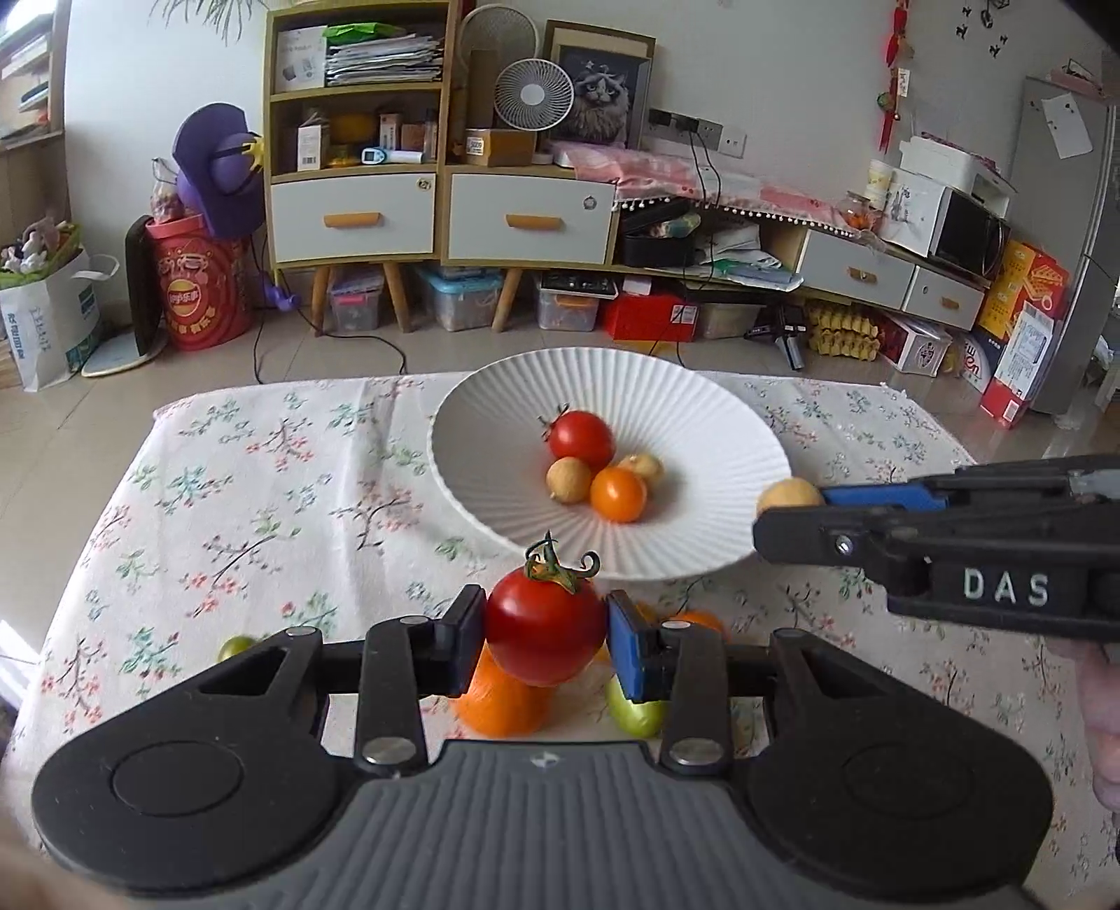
If depth keying removed only the more distant of the orange cherry tomato located at column 620, row 494 and the red cherry tomato located at column 546, row 617, would the red cherry tomato located at column 546, row 617 disappear from the picture? No.
In a depth map coloured red for near and blue for far, would the orange cherry tomato located at column 620, row 494 be bluer than the red cherry tomato located at column 546, row 617? Yes.
